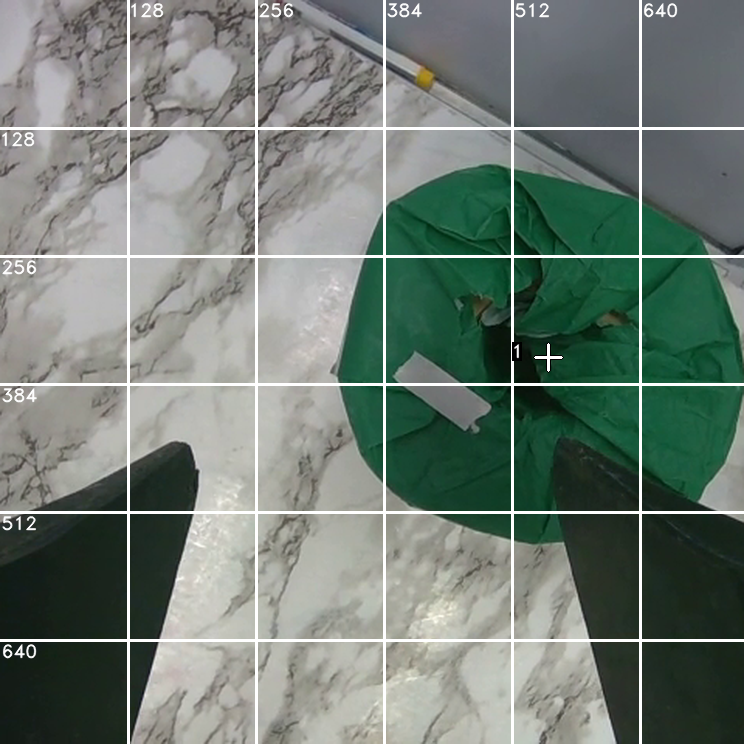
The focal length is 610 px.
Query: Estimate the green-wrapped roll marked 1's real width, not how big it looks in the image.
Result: 11.0 centimetres
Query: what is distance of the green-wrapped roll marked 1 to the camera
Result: 17.7 centimetres
